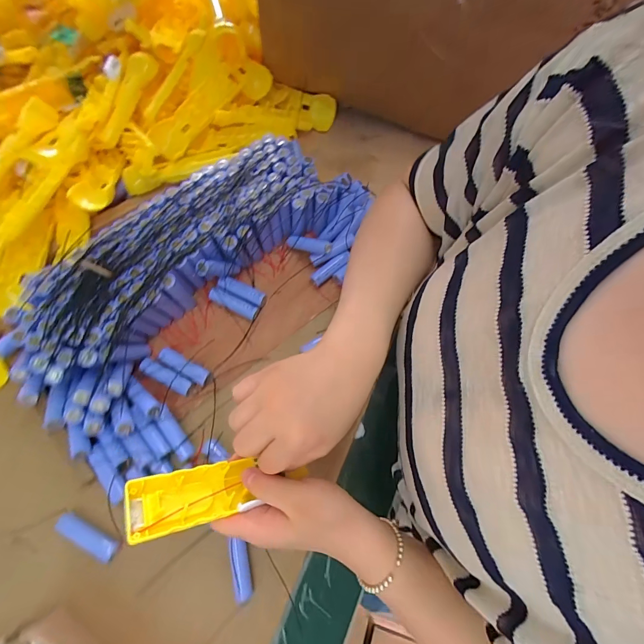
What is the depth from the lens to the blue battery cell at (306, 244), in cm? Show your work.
Edge pixels: (287, 239), (330, 250)
Real size parallel to the image plane ≈ 6.0 cm
Size in pixels = √((330 − 287)² + (250 − 239)²) = 44 px
Focal length ≈ 350 px
Depth = focal length × real size ÷ size in pixels = 350 × 6.0 ÷ 44 = 47.7 cm
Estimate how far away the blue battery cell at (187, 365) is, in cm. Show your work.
Edge pixels: (159, 352), (207, 380)
Real size parallel to the image plane ≈ 6.7 cm
Size in pixels = √((207 − 159)² + (380 − 352)²) = 56 px
Depth = focal length × real size ÷ size in pixels = 350 × 6.7 ÷ 56 = 41.9 cm
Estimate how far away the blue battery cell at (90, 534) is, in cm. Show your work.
Edge pixels: (58, 518), (114, 555)
Real size parallel to the image plane ≈ 6.9 cm
Size in pixels = √((114 − 58)² + (555 − 518)²) = 67 px
Depth = focal length × real size ÷ size in pixels = 350 × 6.9 ÷ 67 = 36.0 cm
